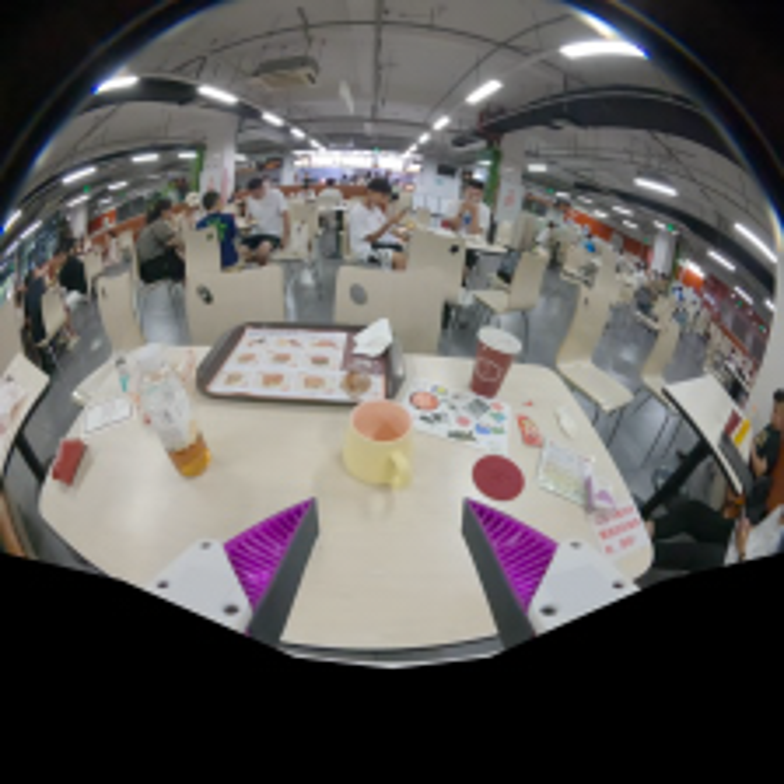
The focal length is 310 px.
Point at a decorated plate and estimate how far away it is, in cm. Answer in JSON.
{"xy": [442, 407], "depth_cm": 57.5}
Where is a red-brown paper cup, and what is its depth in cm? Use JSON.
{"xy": [495, 362], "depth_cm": 55.7}
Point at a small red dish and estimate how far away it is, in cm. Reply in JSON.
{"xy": [498, 477], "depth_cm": 44.9}
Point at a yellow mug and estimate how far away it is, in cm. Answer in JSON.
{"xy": [379, 442], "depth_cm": 37.2}
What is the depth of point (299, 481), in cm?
41.1
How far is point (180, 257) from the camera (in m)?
2.02
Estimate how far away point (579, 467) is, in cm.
47.5
